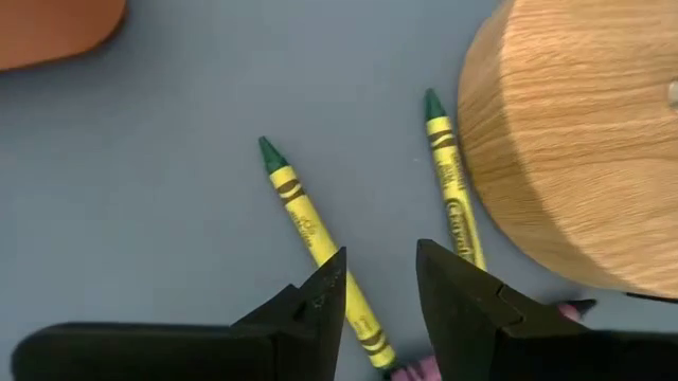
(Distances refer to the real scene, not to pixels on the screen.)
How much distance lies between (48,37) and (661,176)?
20.2 cm

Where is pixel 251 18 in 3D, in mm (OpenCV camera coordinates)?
(-34, -67, 130)

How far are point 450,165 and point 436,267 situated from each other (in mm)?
58

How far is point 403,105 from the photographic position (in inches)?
5.38

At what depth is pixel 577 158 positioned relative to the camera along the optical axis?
110 millimetres

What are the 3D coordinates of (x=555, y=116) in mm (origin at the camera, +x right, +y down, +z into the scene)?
(70, -25, 111)

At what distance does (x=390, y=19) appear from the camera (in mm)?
140

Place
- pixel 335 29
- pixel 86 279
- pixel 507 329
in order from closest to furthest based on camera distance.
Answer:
pixel 507 329, pixel 86 279, pixel 335 29

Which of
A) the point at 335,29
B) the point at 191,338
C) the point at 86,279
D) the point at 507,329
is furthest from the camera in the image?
the point at 335,29

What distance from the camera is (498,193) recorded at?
0.408 feet

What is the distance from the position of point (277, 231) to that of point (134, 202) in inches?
1.94

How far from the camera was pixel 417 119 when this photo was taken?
5.39 inches

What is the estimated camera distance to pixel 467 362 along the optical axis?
0.07 metres

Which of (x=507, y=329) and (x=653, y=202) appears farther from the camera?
(x=653, y=202)

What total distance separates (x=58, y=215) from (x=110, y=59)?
56 millimetres

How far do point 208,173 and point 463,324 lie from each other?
95 mm

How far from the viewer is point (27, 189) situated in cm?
11.1

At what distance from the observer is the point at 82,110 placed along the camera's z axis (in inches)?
4.58

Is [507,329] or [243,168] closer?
[507,329]

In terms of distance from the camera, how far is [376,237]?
129 mm

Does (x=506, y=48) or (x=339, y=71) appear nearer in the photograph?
(x=506, y=48)

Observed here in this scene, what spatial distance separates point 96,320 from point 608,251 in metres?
0.17

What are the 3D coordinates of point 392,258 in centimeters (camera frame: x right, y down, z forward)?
(1.9, 2.4, 12.9)
